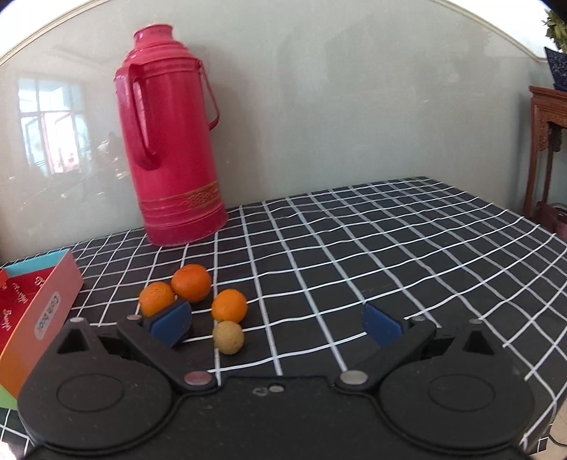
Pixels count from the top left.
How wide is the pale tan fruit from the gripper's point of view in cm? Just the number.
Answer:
2.5
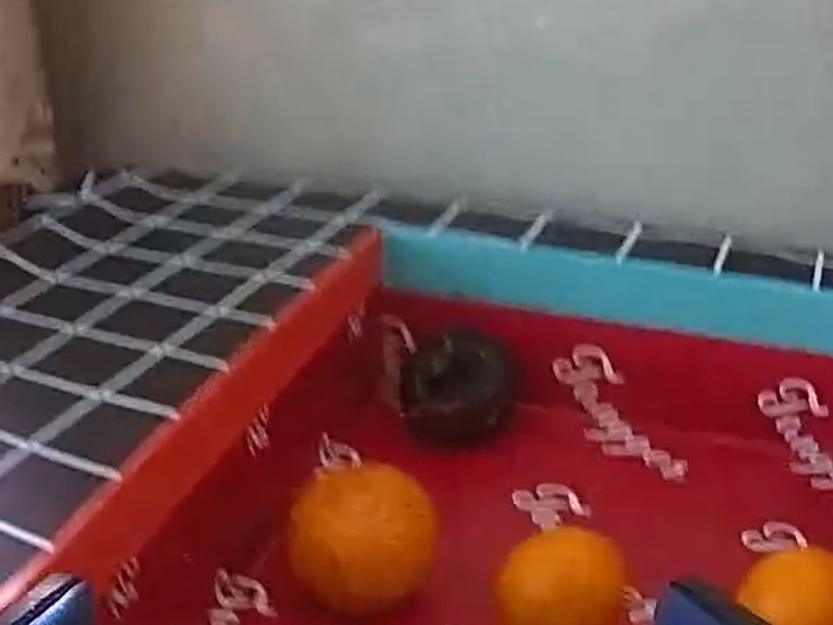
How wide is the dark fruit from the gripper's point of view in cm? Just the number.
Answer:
3.8
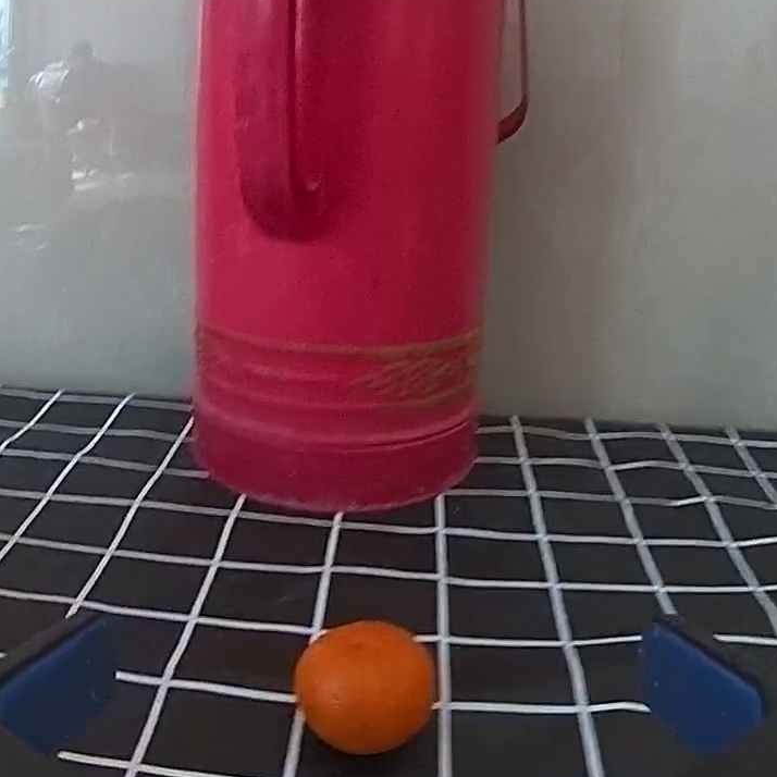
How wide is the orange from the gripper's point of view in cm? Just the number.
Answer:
4.0
